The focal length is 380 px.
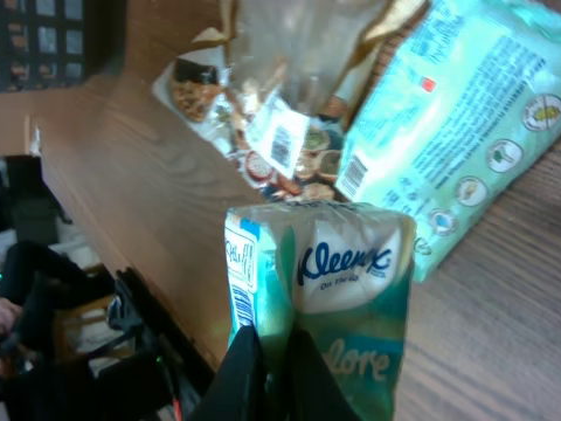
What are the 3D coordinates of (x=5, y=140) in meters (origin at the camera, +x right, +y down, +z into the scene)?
(-0.510, -0.129, 0.705)

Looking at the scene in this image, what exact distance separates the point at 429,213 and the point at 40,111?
76.3 centimetres

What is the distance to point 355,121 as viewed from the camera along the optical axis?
0.633ft

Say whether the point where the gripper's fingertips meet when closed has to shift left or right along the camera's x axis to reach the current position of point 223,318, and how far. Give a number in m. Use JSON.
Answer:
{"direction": "left", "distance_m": 0.055}

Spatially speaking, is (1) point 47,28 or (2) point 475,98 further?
(1) point 47,28

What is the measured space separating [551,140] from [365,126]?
0.255 ft

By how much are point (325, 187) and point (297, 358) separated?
143 mm

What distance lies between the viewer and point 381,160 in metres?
0.179

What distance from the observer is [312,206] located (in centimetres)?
10.0

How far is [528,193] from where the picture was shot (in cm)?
15.8

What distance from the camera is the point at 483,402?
189 millimetres

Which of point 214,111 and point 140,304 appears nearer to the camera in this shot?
point 214,111

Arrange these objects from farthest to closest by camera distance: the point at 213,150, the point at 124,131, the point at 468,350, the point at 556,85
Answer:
the point at 124,131 > the point at 213,150 > the point at 468,350 > the point at 556,85

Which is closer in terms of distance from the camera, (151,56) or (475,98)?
(475,98)

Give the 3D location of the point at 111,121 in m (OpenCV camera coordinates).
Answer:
(-0.208, -0.110, 0.469)

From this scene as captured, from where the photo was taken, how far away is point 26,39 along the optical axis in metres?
0.333

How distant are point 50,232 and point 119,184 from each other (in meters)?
3.431

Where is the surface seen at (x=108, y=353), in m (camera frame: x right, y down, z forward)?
(-0.176, 0.146, 0.388)

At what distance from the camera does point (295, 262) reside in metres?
0.086

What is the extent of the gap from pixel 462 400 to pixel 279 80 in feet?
0.645

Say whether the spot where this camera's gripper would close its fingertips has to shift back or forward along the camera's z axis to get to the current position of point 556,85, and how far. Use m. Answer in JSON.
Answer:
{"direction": "forward", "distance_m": 0.026}

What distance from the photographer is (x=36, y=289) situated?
182.0 cm

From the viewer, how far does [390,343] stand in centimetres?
10.4

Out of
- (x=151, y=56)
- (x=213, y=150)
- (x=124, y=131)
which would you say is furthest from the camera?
(x=124, y=131)

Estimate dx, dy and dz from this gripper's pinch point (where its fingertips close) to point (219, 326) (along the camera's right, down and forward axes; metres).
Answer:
(-0.061, 0.078, 0.272)

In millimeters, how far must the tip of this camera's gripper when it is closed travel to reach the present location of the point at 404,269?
38

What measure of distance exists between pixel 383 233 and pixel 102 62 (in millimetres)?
398
